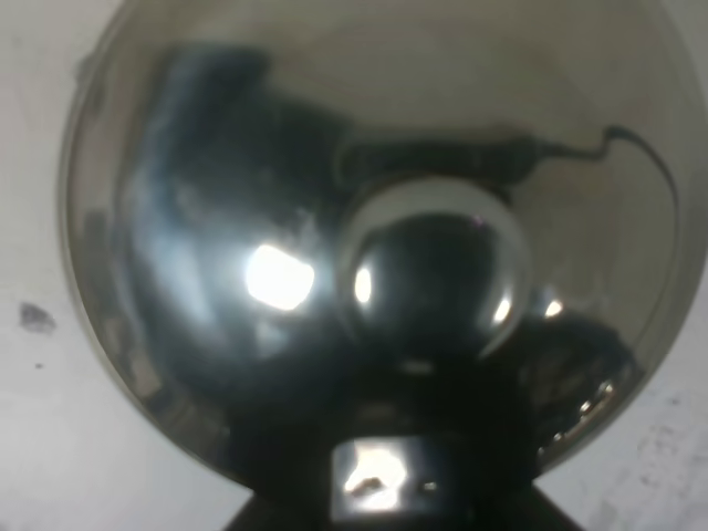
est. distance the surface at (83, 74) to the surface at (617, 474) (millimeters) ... 206
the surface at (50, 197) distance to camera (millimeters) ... 190
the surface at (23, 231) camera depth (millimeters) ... 192
